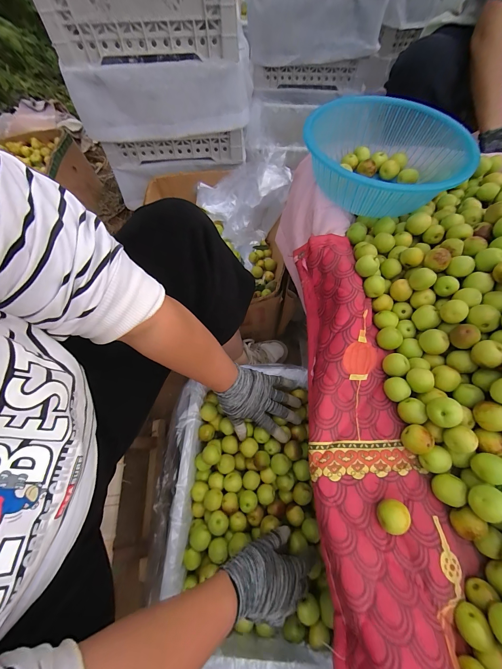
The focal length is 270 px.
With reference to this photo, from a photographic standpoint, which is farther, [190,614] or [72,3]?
[72,3]

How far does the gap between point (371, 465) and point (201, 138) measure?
91.5 cm

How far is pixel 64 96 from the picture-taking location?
1.474 metres

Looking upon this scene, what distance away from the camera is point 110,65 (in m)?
0.651

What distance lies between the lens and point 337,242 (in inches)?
17.40

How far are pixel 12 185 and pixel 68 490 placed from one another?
217 mm

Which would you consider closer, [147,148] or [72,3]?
[72,3]

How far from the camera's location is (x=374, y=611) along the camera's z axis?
25.3 cm

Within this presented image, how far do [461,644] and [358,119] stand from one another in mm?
773

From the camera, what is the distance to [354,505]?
30.5 centimetres

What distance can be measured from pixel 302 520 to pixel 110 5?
44.17 inches

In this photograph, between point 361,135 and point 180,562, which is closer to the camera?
point 180,562

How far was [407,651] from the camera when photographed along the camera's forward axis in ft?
0.776

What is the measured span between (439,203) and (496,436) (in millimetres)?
403

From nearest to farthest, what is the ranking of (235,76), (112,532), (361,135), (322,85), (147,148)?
(112,532)
(361,135)
(235,76)
(147,148)
(322,85)

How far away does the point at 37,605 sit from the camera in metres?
0.249

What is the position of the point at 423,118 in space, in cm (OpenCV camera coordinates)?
(31.0, -38.8, 47.9)

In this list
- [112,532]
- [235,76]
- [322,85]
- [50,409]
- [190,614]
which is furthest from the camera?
[322,85]

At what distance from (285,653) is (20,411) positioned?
0.485 meters

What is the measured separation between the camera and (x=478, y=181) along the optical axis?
20.93 inches

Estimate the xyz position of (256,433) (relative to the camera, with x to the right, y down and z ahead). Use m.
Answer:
(0.009, 0.184, 0.497)

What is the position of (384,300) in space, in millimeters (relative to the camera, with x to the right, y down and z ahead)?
(206, -52, 409)

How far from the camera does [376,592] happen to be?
0.854ft
